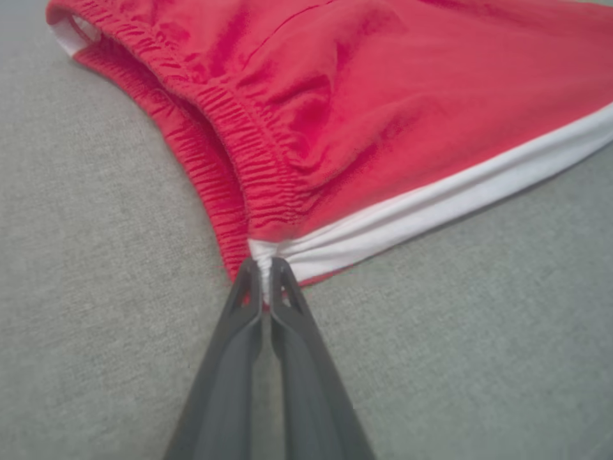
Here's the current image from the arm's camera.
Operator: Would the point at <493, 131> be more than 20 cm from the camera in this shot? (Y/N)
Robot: N
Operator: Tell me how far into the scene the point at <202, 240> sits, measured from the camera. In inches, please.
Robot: 4.6 in
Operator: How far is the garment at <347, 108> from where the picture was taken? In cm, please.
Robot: 14.3 cm
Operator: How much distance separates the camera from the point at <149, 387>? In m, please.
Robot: 0.091 m
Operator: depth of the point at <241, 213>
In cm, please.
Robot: 11.7 cm
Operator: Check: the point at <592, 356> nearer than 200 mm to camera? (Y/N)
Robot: Y
